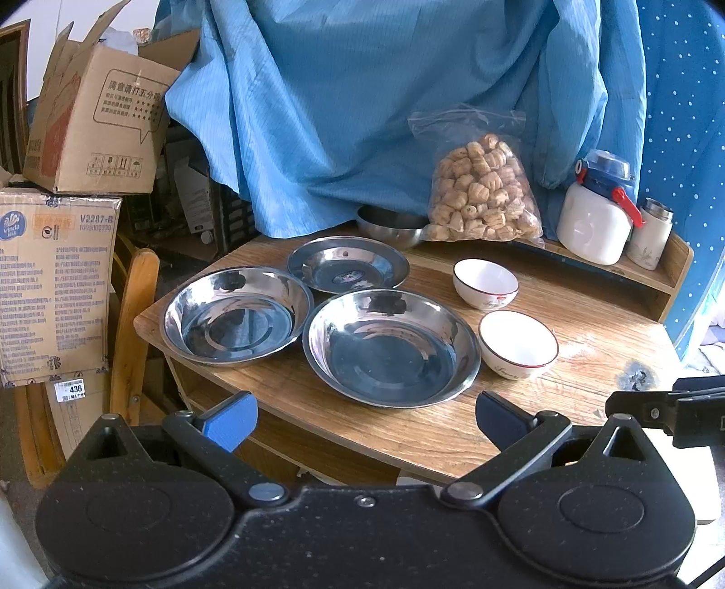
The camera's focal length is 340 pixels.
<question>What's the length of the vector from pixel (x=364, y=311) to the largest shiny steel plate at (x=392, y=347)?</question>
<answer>5.3 cm</answer>
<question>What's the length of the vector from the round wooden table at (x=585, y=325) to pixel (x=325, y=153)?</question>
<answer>47.8 cm</answer>
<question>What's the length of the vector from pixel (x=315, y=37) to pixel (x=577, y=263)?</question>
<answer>57.3 cm</answer>
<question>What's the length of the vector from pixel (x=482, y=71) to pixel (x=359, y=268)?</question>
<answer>36.0 cm</answer>
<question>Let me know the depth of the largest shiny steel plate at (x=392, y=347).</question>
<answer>33.1 cm</answer>
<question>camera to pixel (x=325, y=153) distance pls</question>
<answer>51.8 cm</answer>
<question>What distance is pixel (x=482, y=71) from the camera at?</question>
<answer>39.3 cm</answer>
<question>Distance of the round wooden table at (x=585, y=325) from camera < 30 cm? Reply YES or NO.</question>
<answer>NO</answer>
